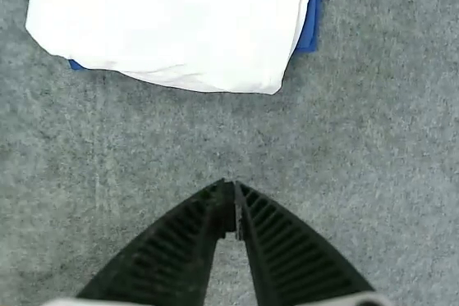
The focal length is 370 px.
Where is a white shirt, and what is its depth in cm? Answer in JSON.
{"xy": [172, 16], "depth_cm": 21.9}
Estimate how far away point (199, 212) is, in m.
0.12
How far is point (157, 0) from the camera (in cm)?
21.6
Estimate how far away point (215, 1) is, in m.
0.23
